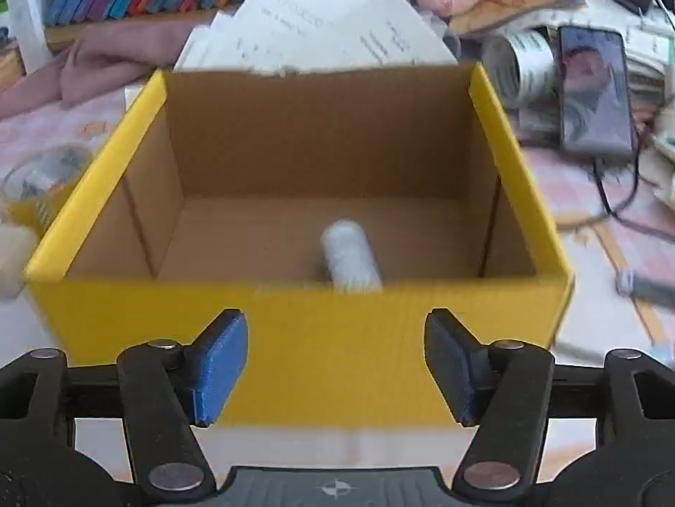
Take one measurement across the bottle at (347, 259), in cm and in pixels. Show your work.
Actual span ≈ 3.2 cm
Opposite edges: (325, 267), (373, 250)
Span in pixels = √((373 − 325)² + (267 − 250)²) = 51 px
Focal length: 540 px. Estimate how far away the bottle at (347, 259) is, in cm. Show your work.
Depth = focal length × actual span / span in pixels = 540 × 3.2 / 51 = 33.9 cm
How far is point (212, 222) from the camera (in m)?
0.422
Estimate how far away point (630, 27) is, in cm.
52.7
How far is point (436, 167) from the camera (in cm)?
41.7
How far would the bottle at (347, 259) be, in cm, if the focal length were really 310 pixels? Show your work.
Depth = focal length × actual span / span in pixels = 310 × 3.2 / 51 = 19.5 cm
